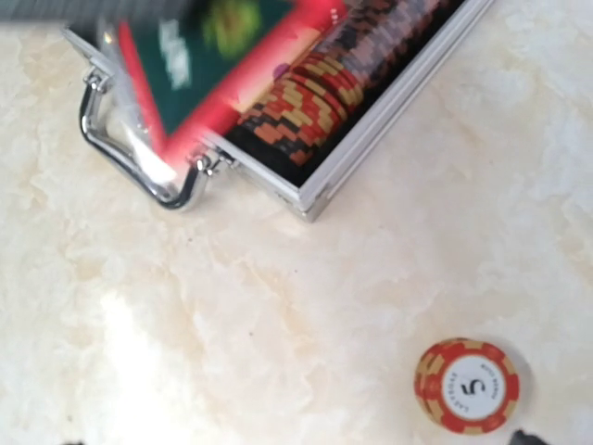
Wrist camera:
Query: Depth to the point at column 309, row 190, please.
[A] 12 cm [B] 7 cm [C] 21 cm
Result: [C] 21 cm
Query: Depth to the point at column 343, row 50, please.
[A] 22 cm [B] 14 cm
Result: [A] 22 cm
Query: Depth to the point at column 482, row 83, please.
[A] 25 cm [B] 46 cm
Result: [A] 25 cm
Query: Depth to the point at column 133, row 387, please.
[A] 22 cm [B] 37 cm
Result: [A] 22 cm
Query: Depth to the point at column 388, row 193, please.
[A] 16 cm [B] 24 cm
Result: [B] 24 cm
